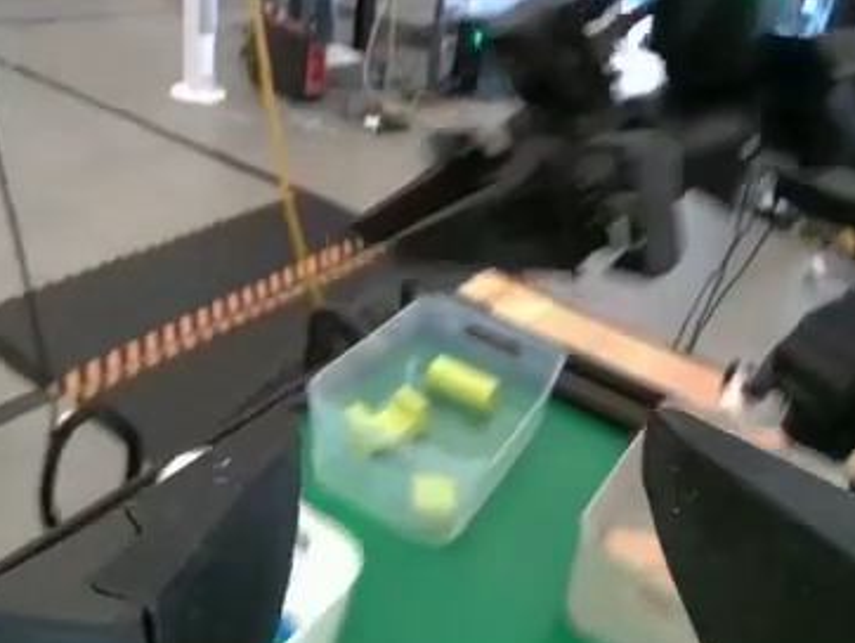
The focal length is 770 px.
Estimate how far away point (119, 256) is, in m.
2.424
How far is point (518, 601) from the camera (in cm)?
50.2
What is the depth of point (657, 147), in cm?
27.3
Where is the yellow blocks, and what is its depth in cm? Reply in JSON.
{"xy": [466, 384], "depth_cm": 65.2}
